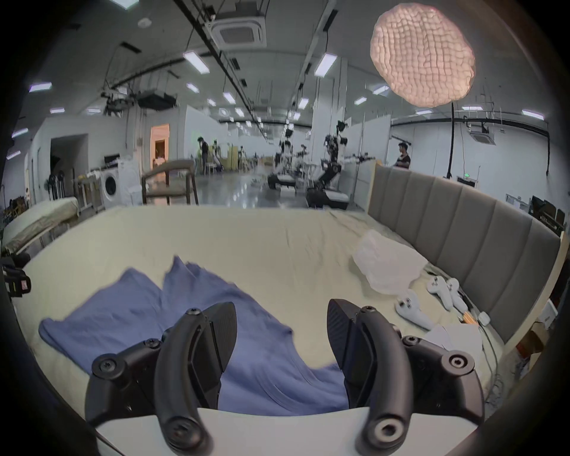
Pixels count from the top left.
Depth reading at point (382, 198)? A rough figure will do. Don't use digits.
Ninety-two centimetres
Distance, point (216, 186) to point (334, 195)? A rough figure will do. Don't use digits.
Three hundred twenty centimetres
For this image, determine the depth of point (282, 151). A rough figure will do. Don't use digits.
Three hundred eighty-two centimetres
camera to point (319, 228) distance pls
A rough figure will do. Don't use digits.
Eighty centimetres
